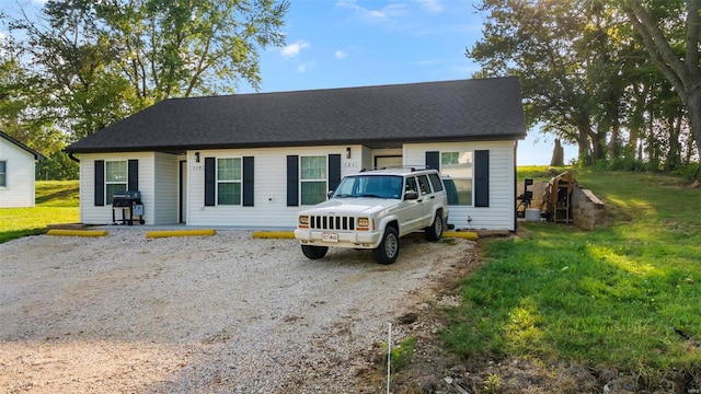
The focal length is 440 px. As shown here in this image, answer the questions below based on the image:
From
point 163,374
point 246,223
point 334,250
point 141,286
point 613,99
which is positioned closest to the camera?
point 163,374

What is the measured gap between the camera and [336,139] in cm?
1270

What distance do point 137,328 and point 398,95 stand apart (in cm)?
1252

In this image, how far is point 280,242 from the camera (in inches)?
430

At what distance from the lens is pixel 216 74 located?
101ft

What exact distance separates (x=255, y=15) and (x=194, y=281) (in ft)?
89.1

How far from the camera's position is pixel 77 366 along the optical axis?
4363 mm

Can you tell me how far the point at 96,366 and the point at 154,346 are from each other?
0.59 metres

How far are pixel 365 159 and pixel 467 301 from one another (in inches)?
319

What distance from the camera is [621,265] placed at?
6.99m

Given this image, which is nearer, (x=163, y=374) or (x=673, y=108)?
(x=163, y=374)

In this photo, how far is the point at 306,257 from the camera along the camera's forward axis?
8930 mm

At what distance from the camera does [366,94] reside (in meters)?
16.5

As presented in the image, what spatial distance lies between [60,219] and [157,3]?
1491 cm

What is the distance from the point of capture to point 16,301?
6750 millimetres

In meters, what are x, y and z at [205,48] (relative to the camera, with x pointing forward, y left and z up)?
(29.50, 9.78, 10.00)

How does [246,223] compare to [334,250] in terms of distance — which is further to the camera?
[246,223]

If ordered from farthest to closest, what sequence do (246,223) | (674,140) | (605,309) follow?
(674,140) → (246,223) → (605,309)

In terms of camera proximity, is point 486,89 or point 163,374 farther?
point 486,89

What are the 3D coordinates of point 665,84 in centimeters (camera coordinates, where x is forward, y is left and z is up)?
(2130, -1532, 546)

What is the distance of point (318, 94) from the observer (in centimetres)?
1722

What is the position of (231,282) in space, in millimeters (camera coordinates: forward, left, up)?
(7406, 2010, -1455)

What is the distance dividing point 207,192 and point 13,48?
20209 mm
